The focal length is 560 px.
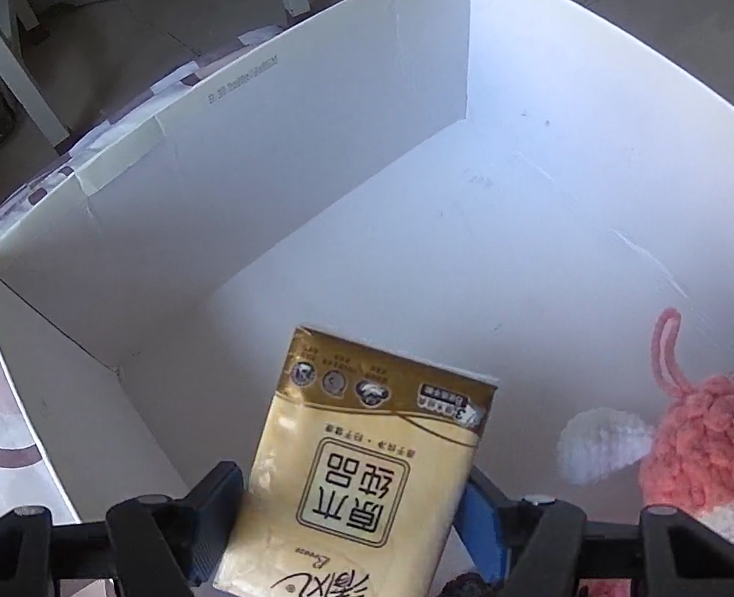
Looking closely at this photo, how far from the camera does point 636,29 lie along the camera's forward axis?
62.9cm

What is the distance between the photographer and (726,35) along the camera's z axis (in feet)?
2.047

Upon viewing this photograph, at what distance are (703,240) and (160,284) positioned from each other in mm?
264

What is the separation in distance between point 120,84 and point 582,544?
77.1 cm

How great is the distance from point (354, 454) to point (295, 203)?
0.188 metres

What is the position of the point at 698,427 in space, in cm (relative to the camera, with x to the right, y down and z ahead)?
(9.8, 3.6, 14.2)

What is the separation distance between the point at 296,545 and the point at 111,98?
27.86 inches

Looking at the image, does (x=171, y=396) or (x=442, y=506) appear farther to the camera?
(x=171, y=396)

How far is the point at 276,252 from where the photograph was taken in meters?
0.300

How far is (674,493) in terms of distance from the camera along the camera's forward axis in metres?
0.140

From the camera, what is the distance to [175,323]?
0.937 feet

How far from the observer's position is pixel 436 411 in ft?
0.424

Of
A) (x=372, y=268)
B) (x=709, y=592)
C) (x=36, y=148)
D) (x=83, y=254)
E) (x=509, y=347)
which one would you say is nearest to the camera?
(x=709, y=592)

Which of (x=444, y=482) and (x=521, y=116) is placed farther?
(x=521, y=116)

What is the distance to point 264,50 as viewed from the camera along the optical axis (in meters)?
0.213

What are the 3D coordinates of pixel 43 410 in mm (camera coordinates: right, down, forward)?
(-102, 34, 153)

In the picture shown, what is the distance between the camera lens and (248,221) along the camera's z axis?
274 mm

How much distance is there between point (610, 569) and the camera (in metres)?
0.086

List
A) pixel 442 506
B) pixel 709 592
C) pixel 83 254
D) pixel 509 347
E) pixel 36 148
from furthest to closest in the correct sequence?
pixel 36 148 → pixel 509 347 → pixel 83 254 → pixel 442 506 → pixel 709 592

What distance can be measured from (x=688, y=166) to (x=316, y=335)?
19.1 cm

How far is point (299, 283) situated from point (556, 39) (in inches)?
7.04

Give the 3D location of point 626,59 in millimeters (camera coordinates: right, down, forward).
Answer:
(113, -105, 210)

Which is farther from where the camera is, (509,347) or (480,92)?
(480,92)
